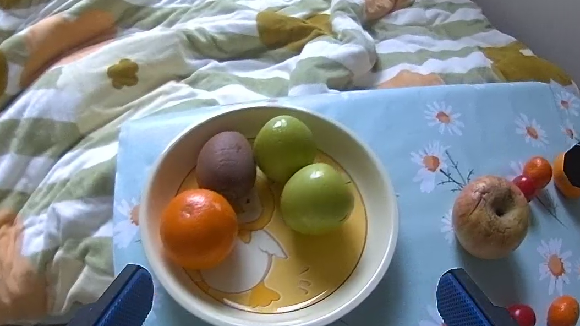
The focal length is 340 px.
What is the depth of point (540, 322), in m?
0.236
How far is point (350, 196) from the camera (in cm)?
24.3
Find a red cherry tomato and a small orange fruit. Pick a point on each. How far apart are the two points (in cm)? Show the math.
Red cherry tomato: pixel (523, 315), depth ~ 21.9 cm
Small orange fruit: pixel (199, 223), depth ~ 21.7 cm
Offset in the image plane ~ 26.9 cm
Depth offset = 21.9 - 21.7 = 0.2 cm
Straight-line distance = sqrt(offset in the image plane**2 + depth offset**2) = sqrt(26.9**2 + 0.2**2) = 26.9 cm
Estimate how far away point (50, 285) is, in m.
0.407
